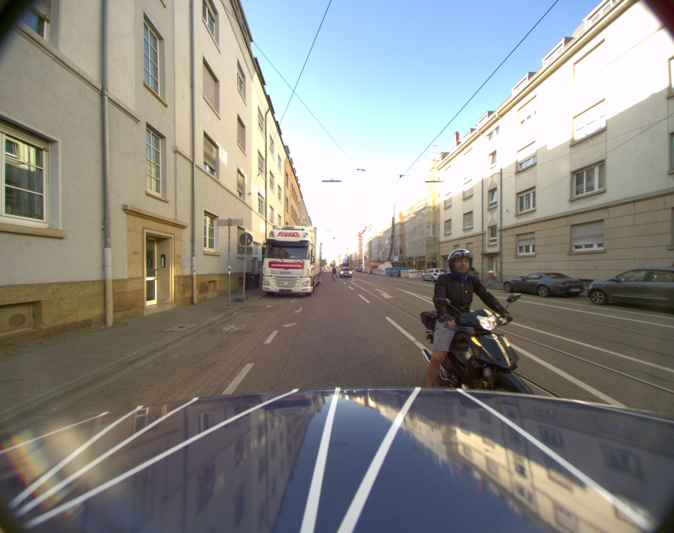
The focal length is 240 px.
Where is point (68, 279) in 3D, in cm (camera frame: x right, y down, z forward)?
(-548, 20, 480)

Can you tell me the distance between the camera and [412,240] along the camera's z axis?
36284 mm

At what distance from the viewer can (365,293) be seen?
14.3 m

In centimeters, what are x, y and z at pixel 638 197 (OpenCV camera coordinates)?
(1426, -339, 1124)

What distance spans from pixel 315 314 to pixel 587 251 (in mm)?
16313

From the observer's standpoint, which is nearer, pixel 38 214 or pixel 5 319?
pixel 5 319

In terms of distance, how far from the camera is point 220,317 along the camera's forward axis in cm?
753

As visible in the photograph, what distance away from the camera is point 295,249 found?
11623 mm

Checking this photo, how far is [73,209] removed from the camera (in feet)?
16.1

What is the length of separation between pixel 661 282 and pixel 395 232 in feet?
125

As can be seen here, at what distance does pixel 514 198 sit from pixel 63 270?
80.5 ft

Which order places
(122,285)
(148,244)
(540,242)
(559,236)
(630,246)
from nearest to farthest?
(122,285) → (148,244) → (630,246) → (559,236) → (540,242)

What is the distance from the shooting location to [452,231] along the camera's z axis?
91.8 feet

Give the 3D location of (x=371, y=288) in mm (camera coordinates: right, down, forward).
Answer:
(2436, 1436, 17511)

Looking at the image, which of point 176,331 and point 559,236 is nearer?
point 176,331

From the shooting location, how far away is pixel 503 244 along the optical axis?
19857 millimetres

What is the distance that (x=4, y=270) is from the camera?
12.6 feet

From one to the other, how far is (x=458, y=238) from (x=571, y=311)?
19364 mm

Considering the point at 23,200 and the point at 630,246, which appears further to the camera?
the point at 630,246

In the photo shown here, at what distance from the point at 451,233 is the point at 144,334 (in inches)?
1160

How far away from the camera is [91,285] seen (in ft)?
17.3

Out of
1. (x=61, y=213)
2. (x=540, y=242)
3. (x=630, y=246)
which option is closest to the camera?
(x=61, y=213)

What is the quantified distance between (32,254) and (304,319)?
5815 mm
